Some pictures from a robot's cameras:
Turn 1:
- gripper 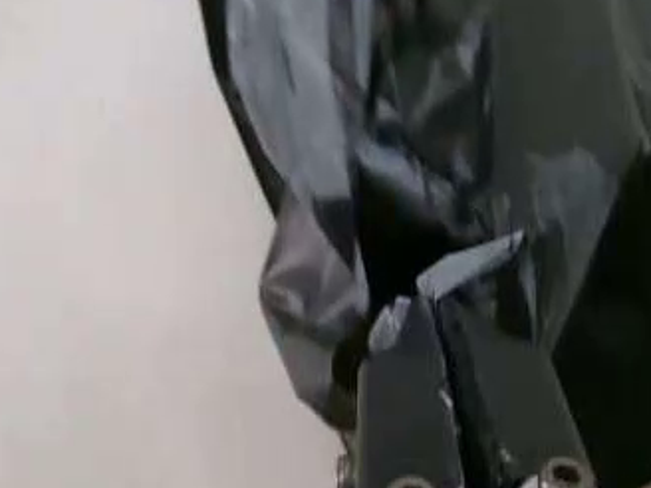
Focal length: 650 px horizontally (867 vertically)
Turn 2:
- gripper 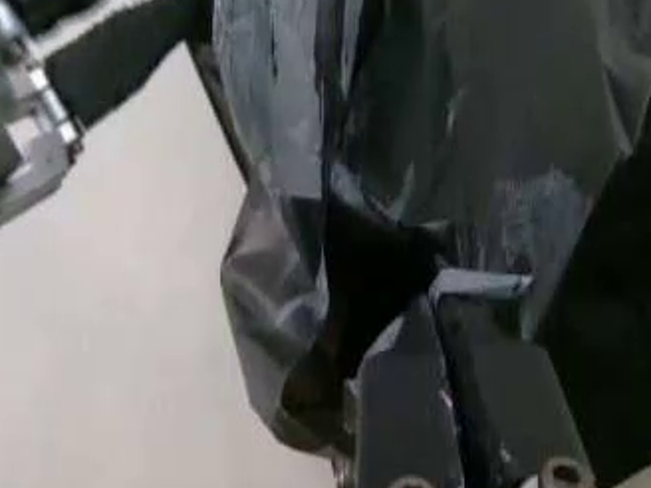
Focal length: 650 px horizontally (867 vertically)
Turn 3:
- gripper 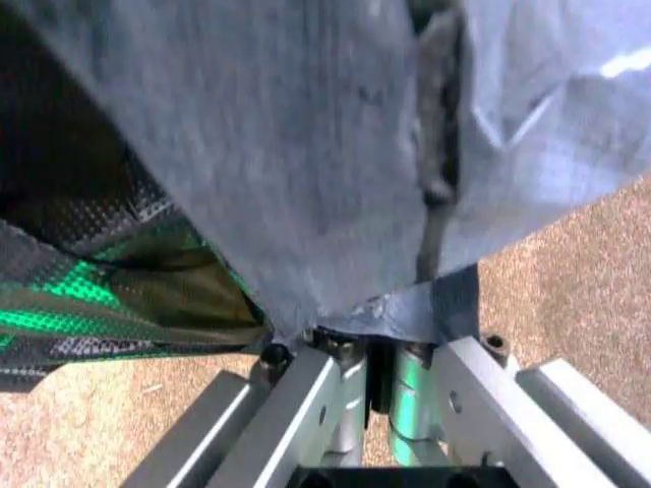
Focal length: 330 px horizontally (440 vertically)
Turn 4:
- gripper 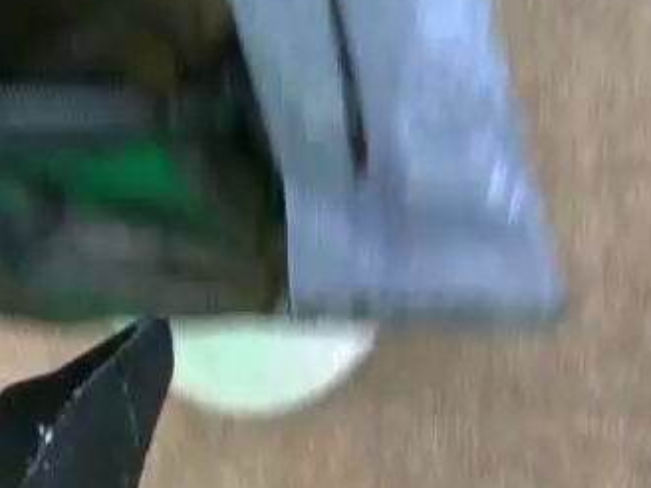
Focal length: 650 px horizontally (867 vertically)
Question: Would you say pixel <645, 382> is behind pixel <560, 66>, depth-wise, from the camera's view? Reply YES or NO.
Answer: NO

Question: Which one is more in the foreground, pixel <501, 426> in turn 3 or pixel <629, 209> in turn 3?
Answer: pixel <501, 426> in turn 3

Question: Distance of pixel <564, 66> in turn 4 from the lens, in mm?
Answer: 508 millimeters

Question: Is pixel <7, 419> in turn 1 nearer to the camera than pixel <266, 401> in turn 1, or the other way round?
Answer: pixel <266, 401> in turn 1

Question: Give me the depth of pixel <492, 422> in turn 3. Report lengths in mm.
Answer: 65 millimeters

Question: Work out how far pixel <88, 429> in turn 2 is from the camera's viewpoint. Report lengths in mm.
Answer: 580 millimeters

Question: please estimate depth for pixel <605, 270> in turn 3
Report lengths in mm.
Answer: 337 millimeters

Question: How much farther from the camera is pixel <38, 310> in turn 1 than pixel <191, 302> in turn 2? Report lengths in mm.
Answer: 92 millimeters

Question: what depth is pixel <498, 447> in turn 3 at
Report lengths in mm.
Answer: 64 millimeters

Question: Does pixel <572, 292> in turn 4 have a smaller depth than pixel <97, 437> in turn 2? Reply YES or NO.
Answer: YES

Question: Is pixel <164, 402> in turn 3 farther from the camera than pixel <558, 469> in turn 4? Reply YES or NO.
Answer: NO

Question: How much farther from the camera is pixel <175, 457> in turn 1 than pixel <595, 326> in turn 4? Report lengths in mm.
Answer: 171 millimeters

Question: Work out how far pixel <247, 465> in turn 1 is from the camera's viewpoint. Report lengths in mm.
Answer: 572 millimeters

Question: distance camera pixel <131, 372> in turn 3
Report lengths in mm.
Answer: 304 millimeters

